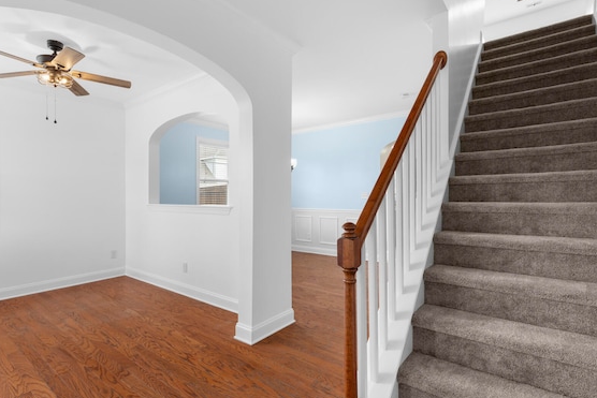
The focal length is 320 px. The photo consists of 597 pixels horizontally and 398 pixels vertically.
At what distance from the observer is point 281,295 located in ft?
9.62

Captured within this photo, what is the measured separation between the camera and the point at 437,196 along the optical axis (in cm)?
220

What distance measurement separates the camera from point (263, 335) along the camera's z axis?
8.83ft

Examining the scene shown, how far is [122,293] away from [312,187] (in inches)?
162

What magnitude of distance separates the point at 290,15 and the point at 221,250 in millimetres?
2368

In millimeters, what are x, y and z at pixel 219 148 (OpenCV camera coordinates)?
(-1562, -991, 6154)

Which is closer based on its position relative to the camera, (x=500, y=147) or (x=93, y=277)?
(x=500, y=147)

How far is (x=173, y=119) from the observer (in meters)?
3.94

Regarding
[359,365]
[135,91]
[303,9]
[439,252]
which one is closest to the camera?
[359,365]

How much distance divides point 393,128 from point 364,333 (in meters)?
4.98

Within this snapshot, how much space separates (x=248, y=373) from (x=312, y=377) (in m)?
0.43

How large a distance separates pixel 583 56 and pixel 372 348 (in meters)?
3.10

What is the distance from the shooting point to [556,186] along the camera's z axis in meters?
1.96

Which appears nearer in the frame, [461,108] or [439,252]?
[439,252]

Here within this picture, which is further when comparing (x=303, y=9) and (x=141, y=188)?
(x=141, y=188)

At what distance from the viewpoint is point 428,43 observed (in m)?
3.16

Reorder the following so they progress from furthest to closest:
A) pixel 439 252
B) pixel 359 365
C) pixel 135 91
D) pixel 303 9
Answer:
pixel 135 91, pixel 303 9, pixel 439 252, pixel 359 365

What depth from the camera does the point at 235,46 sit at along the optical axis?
2.47 meters

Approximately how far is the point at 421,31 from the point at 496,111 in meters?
0.97

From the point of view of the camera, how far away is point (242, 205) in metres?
2.73

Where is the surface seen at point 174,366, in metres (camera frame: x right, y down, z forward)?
(-0.88, 1.17, 2.20)

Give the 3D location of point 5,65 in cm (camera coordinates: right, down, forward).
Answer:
(-310, -141, 318)

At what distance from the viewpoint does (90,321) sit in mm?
2934
